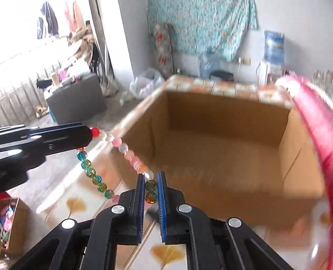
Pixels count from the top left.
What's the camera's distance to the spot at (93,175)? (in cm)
The spot at (93,175) sits about 12.6 cm away.
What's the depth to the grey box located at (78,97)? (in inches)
Estimated at 52.4 in.
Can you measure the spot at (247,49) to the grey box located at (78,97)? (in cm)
Looks like 197.1 cm.
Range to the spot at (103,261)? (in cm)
4.1 cm.
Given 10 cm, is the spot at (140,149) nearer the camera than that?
No.
